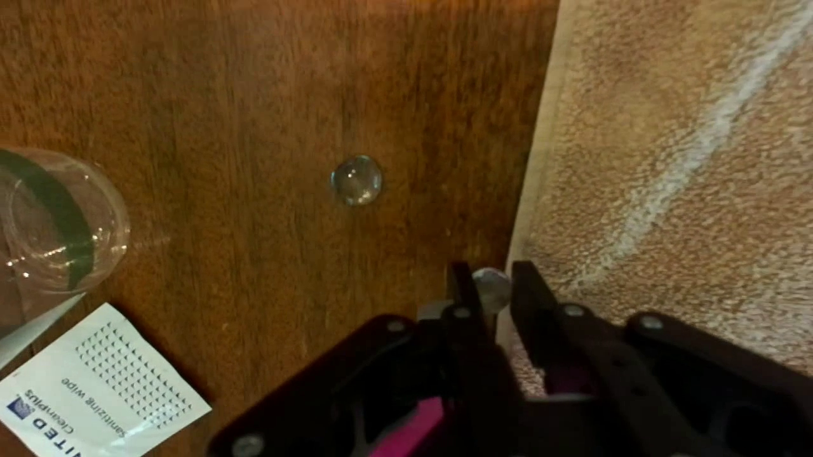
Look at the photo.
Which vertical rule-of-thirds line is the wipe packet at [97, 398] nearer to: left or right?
left
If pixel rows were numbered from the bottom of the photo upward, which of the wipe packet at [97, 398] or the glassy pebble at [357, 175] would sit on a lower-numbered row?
the wipe packet
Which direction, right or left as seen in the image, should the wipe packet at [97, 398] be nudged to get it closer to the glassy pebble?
right
